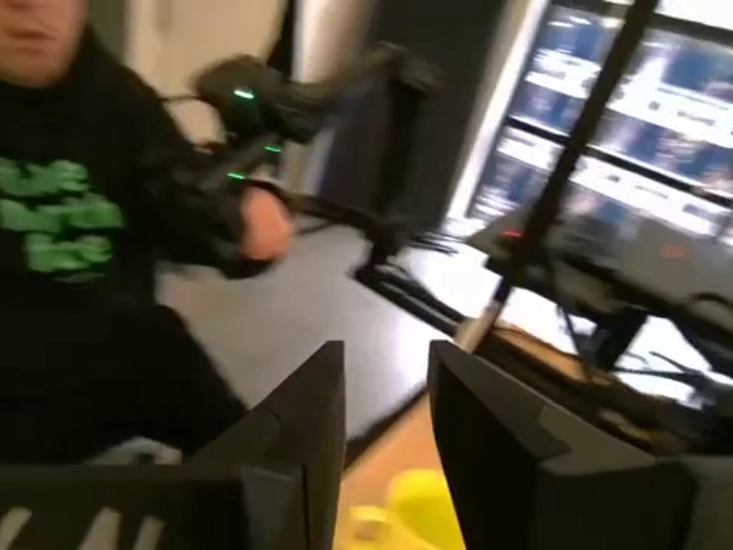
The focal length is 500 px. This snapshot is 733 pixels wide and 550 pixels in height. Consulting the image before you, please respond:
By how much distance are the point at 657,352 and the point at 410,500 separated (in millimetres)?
799

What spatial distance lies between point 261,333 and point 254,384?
0.314m

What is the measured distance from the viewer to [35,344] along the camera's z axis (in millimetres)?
636

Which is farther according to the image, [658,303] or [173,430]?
[658,303]

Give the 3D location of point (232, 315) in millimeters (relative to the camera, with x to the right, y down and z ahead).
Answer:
(-587, 177, 2160)

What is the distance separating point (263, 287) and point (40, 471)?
2.428 m

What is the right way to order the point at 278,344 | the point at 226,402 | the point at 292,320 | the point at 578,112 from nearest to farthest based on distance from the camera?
the point at 578,112 → the point at 226,402 → the point at 278,344 → the point at 292,320

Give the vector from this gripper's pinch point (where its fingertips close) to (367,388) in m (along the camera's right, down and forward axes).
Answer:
(-0.005, 0.434, 1.873)

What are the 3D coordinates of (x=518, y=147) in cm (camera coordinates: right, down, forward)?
(100.8, -85.0, 335.3)

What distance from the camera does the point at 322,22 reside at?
283.9 centimetres

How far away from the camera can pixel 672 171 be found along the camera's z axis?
114.44 inches

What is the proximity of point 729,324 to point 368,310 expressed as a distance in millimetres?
1690

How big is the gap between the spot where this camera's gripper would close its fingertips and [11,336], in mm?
683

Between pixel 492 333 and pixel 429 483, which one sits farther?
pixel 492 333

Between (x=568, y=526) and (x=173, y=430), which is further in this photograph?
(x=173, y=430)

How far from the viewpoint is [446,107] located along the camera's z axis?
2.980 metres

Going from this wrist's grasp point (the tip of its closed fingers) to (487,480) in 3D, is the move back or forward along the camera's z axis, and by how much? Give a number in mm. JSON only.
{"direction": "back", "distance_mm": 35}

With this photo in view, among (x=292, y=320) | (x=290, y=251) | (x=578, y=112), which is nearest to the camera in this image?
(x=578, y=112)

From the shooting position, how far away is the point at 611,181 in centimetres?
302.0

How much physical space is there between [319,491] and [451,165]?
10.209 ft

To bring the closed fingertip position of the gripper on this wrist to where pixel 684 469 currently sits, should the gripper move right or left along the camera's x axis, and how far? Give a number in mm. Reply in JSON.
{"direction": "right", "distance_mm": 18}

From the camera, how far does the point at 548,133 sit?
3.261 metres

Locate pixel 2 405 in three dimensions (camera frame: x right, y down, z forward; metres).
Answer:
(-0.488, 0.175, 0.640)

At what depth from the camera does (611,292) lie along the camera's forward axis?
1.141 metres

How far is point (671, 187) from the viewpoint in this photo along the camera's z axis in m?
2.894

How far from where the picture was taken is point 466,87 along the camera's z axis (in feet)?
9.578

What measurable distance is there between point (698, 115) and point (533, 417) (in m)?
3.373
